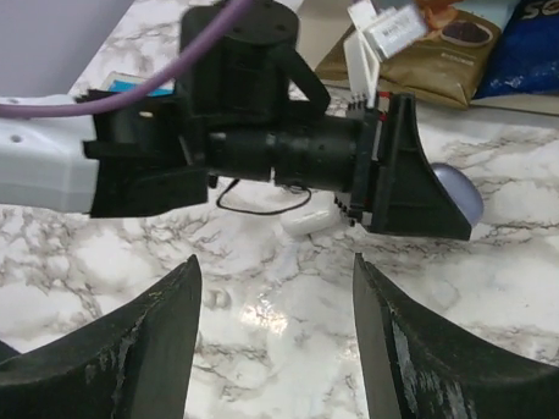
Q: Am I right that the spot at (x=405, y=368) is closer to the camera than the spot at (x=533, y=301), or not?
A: yes
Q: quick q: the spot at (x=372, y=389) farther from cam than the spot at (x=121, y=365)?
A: yes
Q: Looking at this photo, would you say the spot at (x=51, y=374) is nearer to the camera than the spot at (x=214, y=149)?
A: yes
